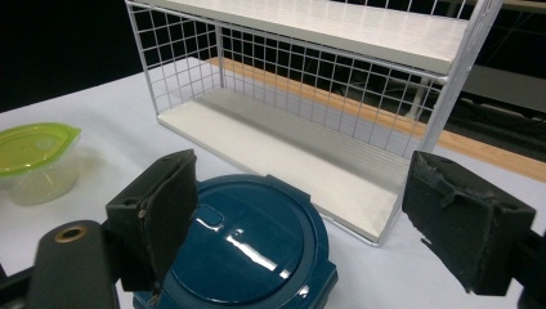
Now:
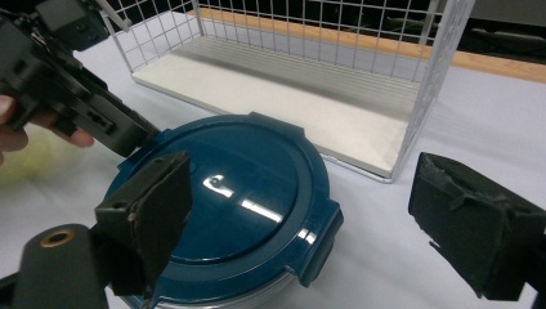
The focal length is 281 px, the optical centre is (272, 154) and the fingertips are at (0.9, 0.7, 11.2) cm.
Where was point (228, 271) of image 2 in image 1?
out of view
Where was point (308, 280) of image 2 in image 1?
out of view
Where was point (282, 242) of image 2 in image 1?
[286, 296]
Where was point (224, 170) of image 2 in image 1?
[244, 224]
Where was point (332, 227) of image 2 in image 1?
[328, 286]
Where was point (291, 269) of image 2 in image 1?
out of view
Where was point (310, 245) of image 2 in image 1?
[310, 301]
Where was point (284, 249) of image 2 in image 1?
[287, 303]
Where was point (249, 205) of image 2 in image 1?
[261, 260]
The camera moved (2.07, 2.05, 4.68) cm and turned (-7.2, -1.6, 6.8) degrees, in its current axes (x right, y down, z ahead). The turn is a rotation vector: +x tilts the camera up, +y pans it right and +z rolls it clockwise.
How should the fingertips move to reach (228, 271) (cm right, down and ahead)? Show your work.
Same point in image 1: out of view, so can't triangulate
Depth: about 14.2 cm
Right of the camera = (x - centre x) * depth / focal length = (228 - 272) * 14.2 / 281 = -2.2 cm
Down from the camera = (y - centre y) * depth / focal length = (271 - 154) * 14.2 / 281 = 5.9 cm
Offset = (right, down, depth) - fingertips = (-2.2, 5.9, 14.2) - (0.9, 0.7, 11.2) = (-3.1, 5.2, 3.0) cm
Between the fingers? no
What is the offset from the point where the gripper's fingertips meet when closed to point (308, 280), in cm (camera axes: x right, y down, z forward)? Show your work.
Same point in image 1: out of view, so can't triangulate
Depth: about 14.4 cm
Right of the camera = (x - centre x) * depth / focal length = (308 - 272) * 14.4 / 281 = 1.8 cm
Down from the camera = (y - centre y) * depth / focal length = (280 - 154) * 14.4 / 281 = 6.5 cm
Offset = (right, down, depth) - fingertips = (1.8, 6.5, 14.4) - (0.9, 0.7, 11.2) = (0.9, 5.8, 3.2) cm
Between the fingers? no
